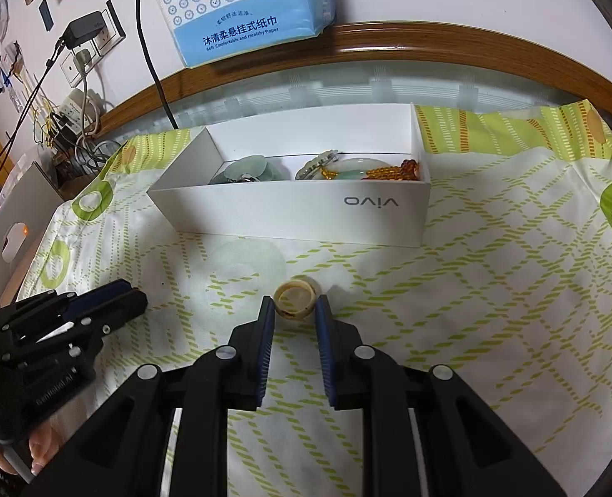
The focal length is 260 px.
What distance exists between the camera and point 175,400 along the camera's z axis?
61 millimetres

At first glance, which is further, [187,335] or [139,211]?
[139,211]

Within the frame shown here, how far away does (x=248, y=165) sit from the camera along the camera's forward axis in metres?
0.197

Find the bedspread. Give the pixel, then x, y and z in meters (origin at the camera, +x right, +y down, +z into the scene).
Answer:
(484, 302), at (0.090, 0.028, 0.105)

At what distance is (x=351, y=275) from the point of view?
13.3 cm

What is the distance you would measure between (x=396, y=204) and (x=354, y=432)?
104mm

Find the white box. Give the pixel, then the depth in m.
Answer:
(297, 215), 0.139 m

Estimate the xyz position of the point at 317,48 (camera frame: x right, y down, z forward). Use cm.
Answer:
(1.3, -18.8, 18.7)

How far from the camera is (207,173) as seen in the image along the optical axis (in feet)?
0.715

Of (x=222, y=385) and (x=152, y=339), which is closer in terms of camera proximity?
(x=222, y=385)

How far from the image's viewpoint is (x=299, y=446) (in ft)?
0.284

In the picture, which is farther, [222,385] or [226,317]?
[226,317]

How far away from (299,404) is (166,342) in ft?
0.294

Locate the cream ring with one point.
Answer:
(297, 300)

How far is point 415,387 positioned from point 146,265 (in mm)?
198

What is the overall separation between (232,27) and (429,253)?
0.767 ft

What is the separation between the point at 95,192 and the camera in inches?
10.17

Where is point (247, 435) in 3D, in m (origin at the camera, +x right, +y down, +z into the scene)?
(-0.025, 0.086, 0.092)

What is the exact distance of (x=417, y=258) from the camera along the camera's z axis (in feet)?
0.424

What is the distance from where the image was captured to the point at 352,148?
19.4 centimetres
